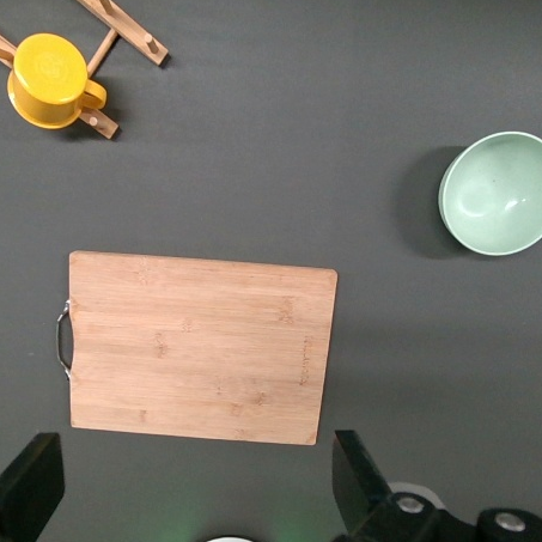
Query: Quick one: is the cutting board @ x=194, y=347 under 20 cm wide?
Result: Nope
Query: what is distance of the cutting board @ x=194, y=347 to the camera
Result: 59.8 cm
